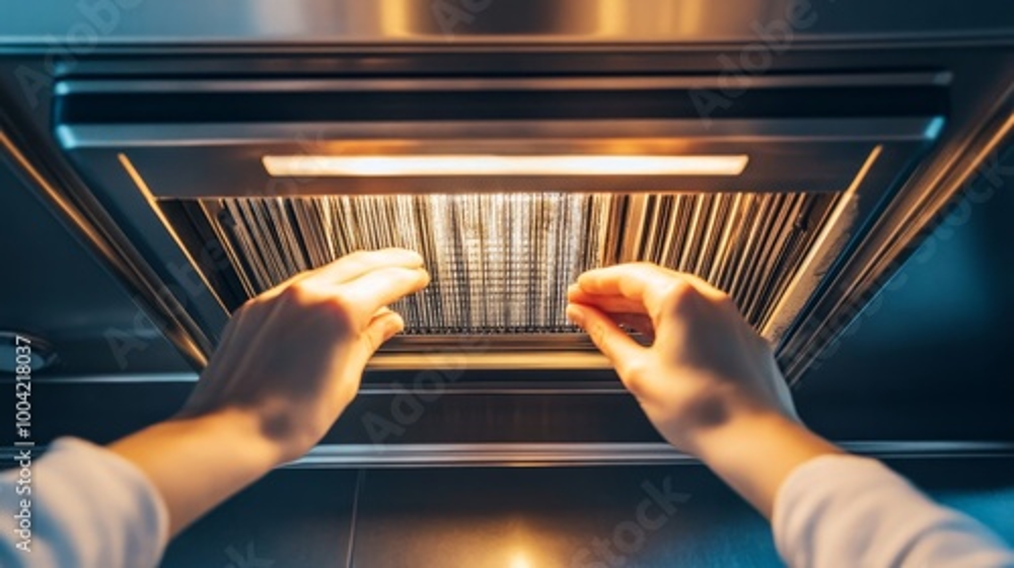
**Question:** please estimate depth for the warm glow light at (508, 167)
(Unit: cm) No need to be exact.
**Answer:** 96

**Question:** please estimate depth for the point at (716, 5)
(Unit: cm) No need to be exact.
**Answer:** 87

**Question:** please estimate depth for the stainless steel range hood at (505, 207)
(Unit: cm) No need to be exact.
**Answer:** 104

